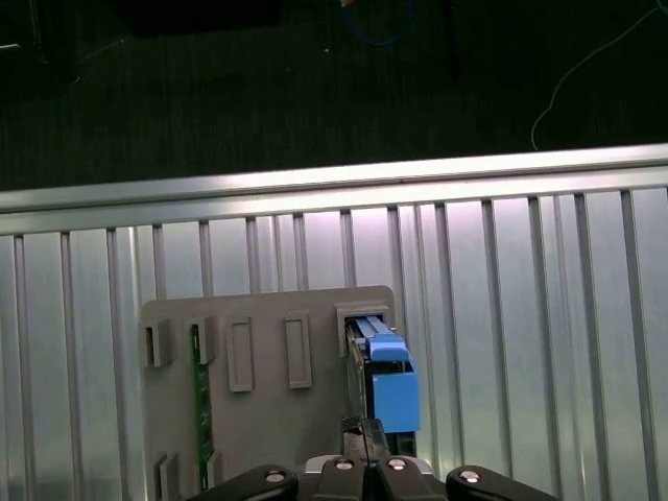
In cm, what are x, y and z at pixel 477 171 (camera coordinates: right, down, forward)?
(12.0, -7.0, 34.5)

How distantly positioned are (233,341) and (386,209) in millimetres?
165

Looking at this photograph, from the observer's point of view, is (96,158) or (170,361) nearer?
(170,361)

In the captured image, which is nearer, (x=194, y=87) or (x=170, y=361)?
(x=170, y=361)

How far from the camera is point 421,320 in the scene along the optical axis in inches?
13.54

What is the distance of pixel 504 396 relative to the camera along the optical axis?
34.3 centimetres

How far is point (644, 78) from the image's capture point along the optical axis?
112.7 cm

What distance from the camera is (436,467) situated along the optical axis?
1.121 ft

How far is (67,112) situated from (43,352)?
3.393ft

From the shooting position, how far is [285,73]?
44.42 inches

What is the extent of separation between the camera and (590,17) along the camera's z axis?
1138mm

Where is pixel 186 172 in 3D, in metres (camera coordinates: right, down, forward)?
(-0.398, -0.223, 1.106)

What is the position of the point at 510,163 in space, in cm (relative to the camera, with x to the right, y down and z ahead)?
(14.8, -7.7, 34.5)

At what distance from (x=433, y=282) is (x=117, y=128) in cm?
108.8

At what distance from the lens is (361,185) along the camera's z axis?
34.7cm

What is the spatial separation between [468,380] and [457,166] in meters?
0.179

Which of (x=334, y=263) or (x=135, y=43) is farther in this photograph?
(x=135, y=43)

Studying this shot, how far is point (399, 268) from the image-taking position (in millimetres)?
346

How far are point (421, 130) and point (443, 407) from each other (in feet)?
2.994

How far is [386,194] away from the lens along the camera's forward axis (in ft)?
1.134

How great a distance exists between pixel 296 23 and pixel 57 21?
0.654 metres
